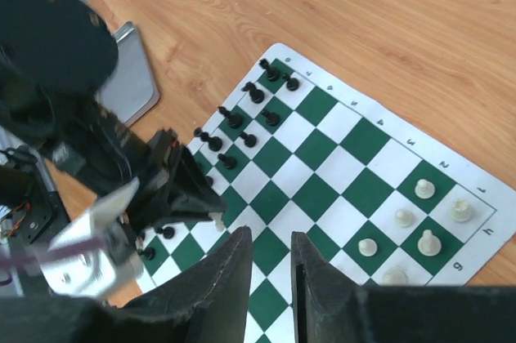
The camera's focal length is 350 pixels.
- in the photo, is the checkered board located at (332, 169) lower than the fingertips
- No
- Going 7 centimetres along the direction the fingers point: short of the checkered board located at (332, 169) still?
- Yes
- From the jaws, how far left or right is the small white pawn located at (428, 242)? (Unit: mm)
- Right by 126 millimetres
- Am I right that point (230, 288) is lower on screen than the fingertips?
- Yes
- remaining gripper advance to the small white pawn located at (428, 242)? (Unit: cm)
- Approximately 7 centimetres
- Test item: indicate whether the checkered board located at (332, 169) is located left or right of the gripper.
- Right
